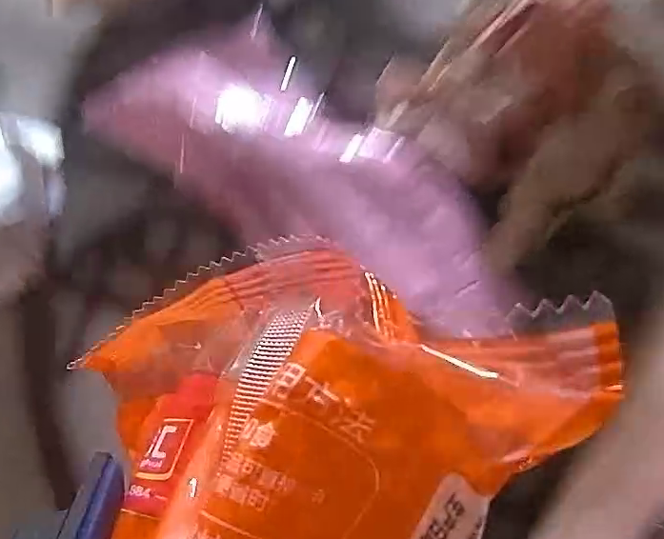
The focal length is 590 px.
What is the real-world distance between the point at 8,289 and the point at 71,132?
0.069 meters

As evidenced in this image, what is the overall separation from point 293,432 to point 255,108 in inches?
4.46

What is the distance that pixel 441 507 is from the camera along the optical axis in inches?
2.67

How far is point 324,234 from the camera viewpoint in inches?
5.79

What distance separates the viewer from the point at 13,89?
0.234 meters

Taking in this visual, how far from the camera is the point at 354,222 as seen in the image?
0.146 m

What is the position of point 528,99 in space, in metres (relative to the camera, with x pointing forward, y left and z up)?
(0.133, -0.049, 0.041)

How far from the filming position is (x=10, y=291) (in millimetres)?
202

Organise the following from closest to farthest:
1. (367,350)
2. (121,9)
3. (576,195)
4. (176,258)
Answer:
1. (367,350)
2. (576,195)
3. (176,258)
4. (121,9)

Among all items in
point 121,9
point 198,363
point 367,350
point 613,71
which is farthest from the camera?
point 121,9

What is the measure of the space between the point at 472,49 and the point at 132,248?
0.130 meters

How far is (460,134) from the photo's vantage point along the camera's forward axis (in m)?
0.155

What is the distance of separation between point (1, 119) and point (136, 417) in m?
0.198

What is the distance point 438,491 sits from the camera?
68mm

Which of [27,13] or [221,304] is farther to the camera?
[27,13]

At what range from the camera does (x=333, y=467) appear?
65 millimetres

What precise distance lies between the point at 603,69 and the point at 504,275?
5.9 centimetres

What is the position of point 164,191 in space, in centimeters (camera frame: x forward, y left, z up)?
(20.1, 5.9, 2.8)

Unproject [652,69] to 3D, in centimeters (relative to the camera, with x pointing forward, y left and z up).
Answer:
(12.7, -8.3, 5.1)

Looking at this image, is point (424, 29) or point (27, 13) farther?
point (27, 13)

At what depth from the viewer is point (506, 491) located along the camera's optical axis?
154mm

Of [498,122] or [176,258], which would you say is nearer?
[498,122]

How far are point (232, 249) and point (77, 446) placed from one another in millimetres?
86
